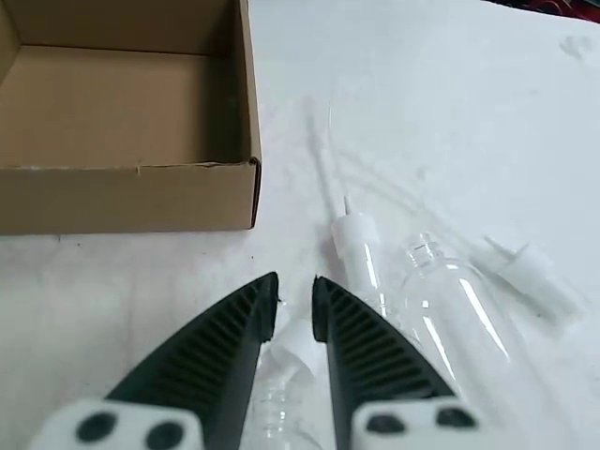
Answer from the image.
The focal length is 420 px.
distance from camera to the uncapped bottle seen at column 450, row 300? 214 mm
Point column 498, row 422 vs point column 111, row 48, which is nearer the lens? point column 498, row 422
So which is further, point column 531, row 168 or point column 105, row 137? point column 531, row 168
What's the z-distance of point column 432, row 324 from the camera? 205 mm
